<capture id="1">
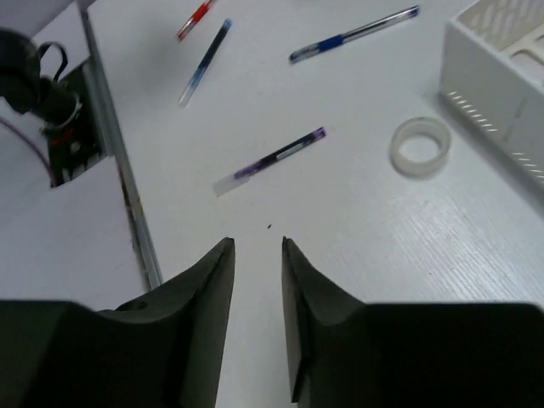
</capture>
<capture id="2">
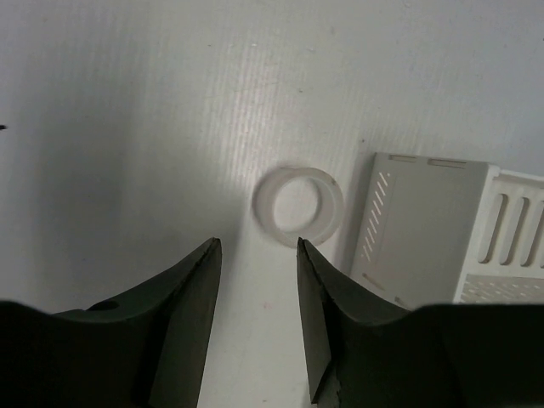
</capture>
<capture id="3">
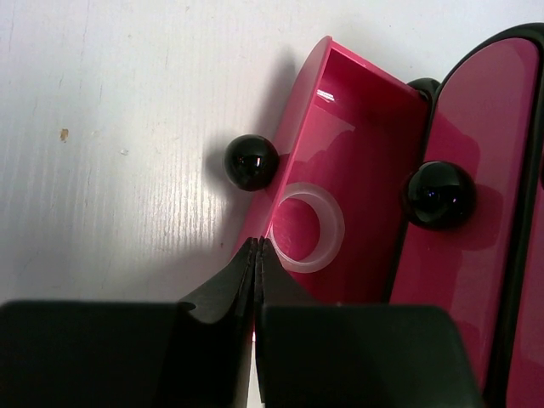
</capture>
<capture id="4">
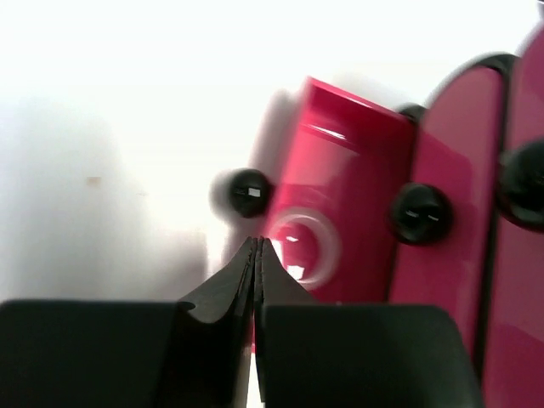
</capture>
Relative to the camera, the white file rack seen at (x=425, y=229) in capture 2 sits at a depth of 17.7 cm.
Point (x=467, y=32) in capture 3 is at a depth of 31.3 cm.
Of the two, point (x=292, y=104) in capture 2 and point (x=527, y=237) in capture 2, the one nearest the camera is point (x=292, y=104) in capture 2.
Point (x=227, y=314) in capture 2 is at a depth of 22.3 cm.
